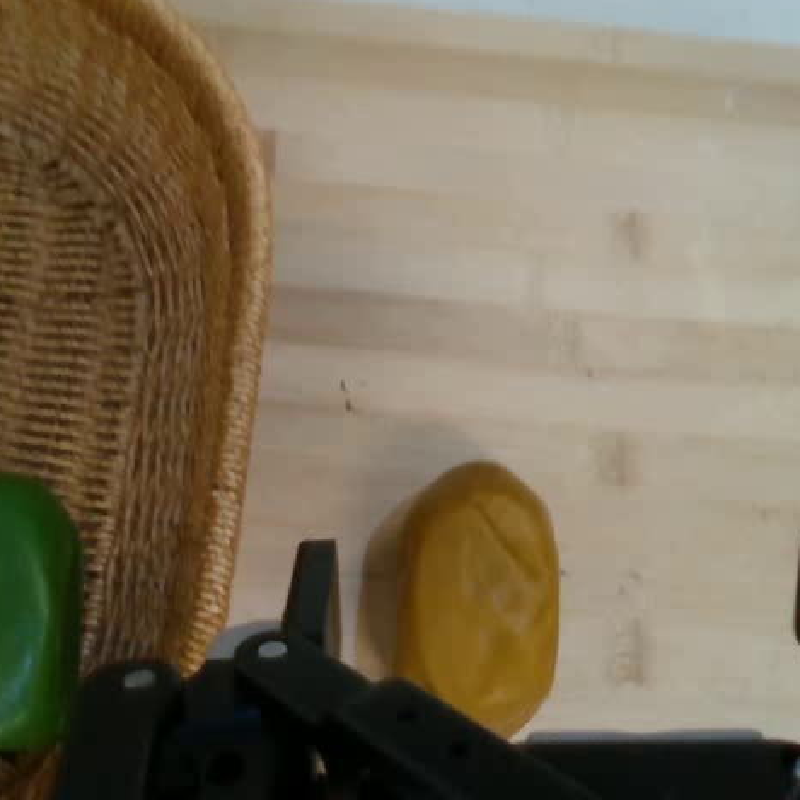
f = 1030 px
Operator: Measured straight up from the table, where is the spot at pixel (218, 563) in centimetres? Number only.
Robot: 7
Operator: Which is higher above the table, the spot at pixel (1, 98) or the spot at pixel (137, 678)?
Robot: spot at pixel (137, 678)
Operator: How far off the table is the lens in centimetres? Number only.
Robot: 36
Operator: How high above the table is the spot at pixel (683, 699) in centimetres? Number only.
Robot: 0
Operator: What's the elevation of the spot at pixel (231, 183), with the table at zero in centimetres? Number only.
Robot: 6
